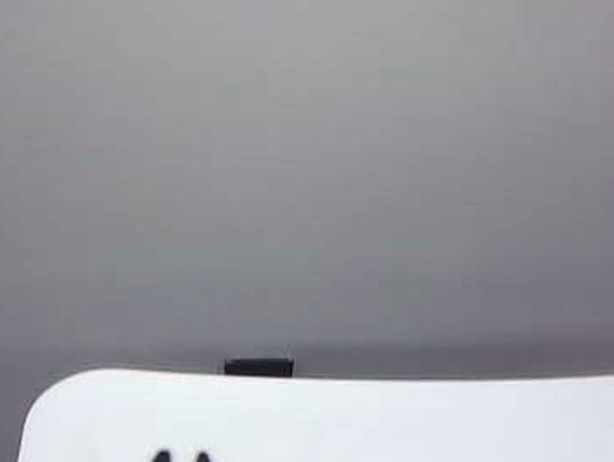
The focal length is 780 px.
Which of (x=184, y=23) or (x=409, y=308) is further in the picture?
(x=409, y=308)

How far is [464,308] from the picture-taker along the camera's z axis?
39.14 inches

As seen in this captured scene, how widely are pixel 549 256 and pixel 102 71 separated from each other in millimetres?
566

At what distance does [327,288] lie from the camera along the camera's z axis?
0.946 metres

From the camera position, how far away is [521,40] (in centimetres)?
80.7

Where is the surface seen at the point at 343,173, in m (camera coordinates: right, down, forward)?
(0.040, -0.063, 0.864)

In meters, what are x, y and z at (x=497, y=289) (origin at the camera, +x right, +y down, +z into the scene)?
(0.231, 0.070, 0.984)

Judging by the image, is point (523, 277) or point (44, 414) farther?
point (523, 277)

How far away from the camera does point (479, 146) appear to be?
2.857ft

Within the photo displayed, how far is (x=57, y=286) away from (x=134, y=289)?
86 mm

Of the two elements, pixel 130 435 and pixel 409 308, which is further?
pixel 409 308

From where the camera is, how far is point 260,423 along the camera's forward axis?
52.3 cm

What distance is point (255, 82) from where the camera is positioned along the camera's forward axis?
2.590 feet

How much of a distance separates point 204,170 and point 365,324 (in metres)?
0.295

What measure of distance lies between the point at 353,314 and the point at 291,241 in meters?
0.135

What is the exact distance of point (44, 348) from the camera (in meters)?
0.937

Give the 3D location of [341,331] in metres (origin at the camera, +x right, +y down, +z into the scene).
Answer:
(0.042, 0.123, 0.985)

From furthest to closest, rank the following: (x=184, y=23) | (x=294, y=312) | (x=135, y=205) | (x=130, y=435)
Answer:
(x=294, y=312) → (x=135, y=205) → (x=184, y=23) → (x=130, y=435)

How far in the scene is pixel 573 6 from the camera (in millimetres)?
794

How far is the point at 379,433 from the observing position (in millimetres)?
527

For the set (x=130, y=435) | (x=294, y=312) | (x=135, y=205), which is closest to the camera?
(x=130, y=435)

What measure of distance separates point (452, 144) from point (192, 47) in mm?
303

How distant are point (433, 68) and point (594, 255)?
0.336 metres
